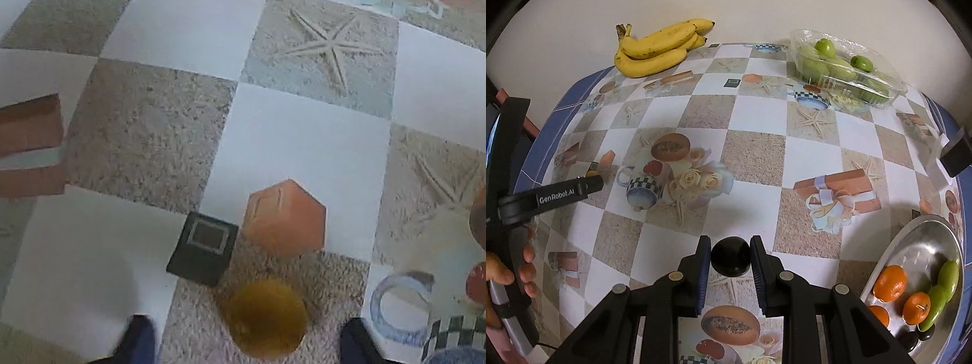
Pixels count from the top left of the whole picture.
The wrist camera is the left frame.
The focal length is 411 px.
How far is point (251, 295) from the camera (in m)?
0.125
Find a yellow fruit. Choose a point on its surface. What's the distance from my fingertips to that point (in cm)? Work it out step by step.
Where the fingertips would meet: at (242, 322), depth ≈ 13.1 cm
Yellow fruit: at (267, 320), depth ≈ 12.2 cm
Ahead = object depth − fingertip depth = 12.2 − 13.1 = -0.9 cm
Right of the fingertips ≈ 0.7 cm
Down from the fingertips ≈ -0.3 cm
Straight-line distance = √(ahead² + right² + down²) = √((-0.9)² + 0.7² + (-0.3)²) = 1.2 cm
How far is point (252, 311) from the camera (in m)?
0.122
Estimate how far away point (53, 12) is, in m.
0.184
